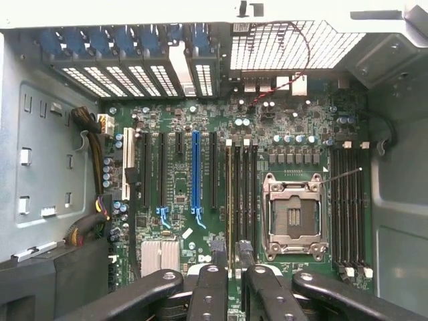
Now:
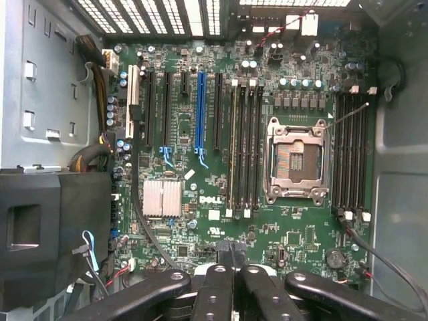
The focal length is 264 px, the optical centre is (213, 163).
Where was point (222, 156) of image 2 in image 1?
[219, 213]
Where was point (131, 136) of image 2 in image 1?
[127, 198]
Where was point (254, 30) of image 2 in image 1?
[246, 90]
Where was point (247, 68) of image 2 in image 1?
[241, 126]
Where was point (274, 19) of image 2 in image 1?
[265, 78]
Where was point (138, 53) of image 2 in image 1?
[133, 115]
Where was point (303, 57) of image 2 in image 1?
[295, 114]
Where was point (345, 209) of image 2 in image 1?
[346, 265]
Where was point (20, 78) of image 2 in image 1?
[15, 167]
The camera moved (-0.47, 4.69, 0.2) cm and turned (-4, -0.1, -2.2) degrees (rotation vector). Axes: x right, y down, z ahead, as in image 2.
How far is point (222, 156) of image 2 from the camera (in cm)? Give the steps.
Same point in image 1: (219, 213)
Lens distortion: small
With the camera's turn undone = (219, 213) rotated by (4, 0.1, 2.2) degrees = (218, 194)
Disparity in y = 194 - 156 = 38 px
Pixels from centre = 194 - 163 = 31 px
Depth = (focal length · move down - pixels from centre · move ahead) / disparity = (264 · 4.69 - 31 · 0.2) / 38 = (1238.16 - 6.2) / 38 = 1231.96 / 38 = 32.4 cm
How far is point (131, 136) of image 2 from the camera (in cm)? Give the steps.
Same point in image 1: (127, 198)
Lens distortion: small
With the camera's turn undone = (127, 198) rotated by (4, 0.1, 2.2) degrees = (127, 176)
Disparity in y = 176 - 136 = 40 px
Pixels from centre = 176 - 163 = 13 px
Depth = (focal length · move down - pixels from centre · move ahead) / disparity = (264 · 4.69 - 13 · 0.2) / 40 = (1238.16 - 2.6) / 40 = 1235.56 / 40 = 30.9 cm
